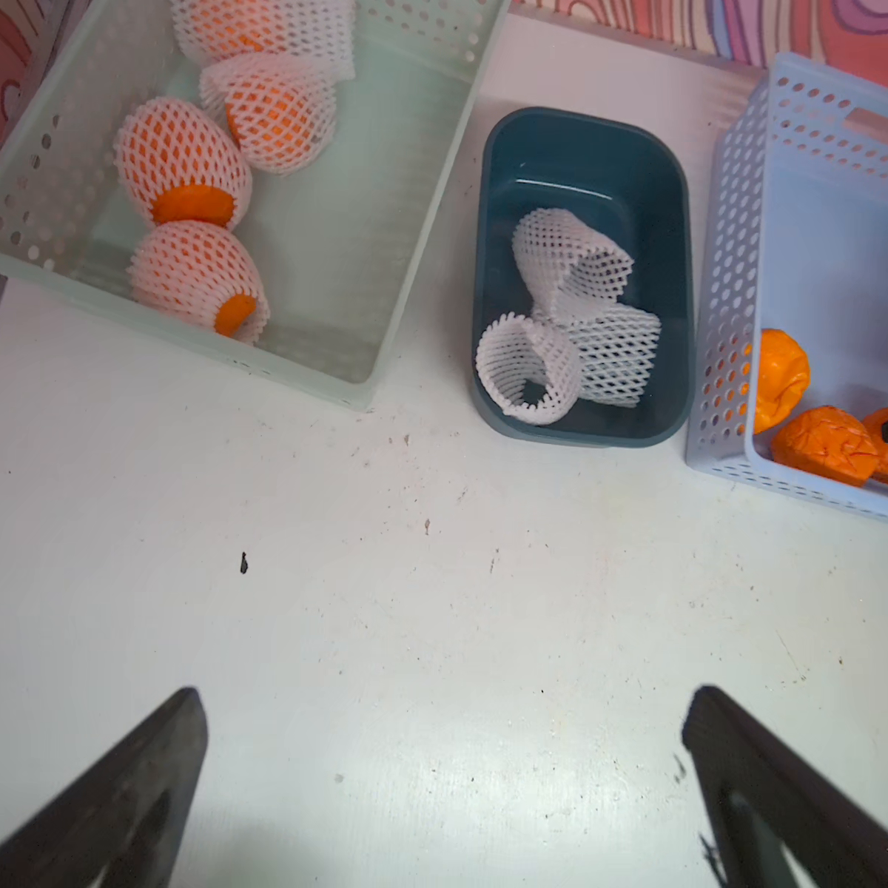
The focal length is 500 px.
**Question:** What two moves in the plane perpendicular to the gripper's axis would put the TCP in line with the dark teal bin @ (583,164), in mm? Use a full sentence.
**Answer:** To aim the arm at the dark teal bin, jog it 119mm right and 91mm up.

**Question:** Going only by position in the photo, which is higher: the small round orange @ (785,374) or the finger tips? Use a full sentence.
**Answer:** In the photo, the small round orange @ (785,374) appears higher than the finger tips.

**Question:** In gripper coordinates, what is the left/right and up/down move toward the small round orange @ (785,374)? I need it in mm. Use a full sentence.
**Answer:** The alignment correction needed for the small round orange @ (785,374) in the tool frame is 263mm right and 44mm down.

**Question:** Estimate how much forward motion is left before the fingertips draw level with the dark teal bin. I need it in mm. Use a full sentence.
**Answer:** The approach-axis offset between the TCP and the dark teal bin is 411mm.

